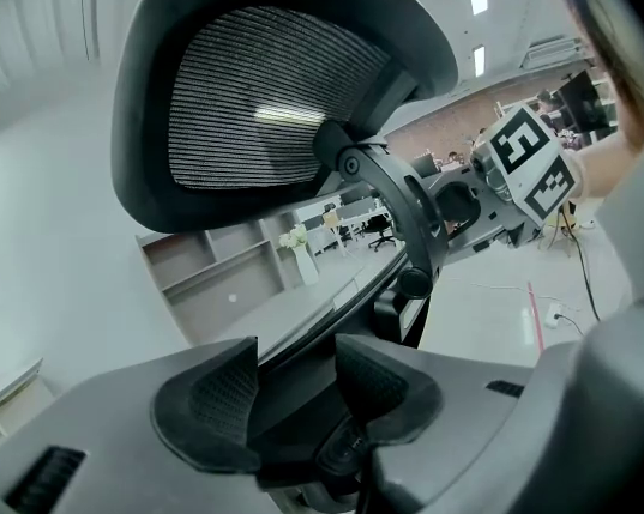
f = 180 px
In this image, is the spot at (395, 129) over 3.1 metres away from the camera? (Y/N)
Y
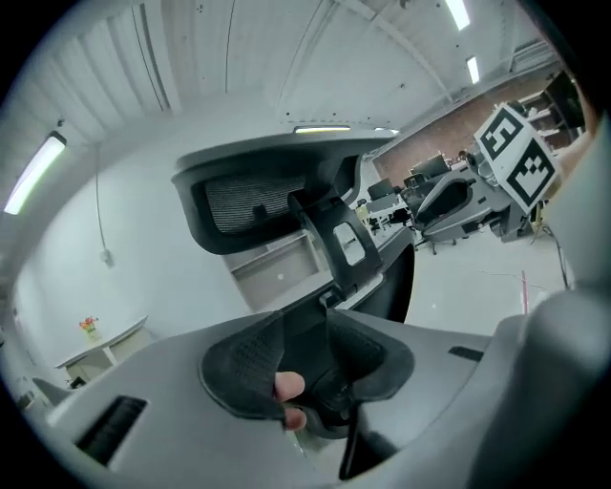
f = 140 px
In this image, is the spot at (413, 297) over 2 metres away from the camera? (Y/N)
N
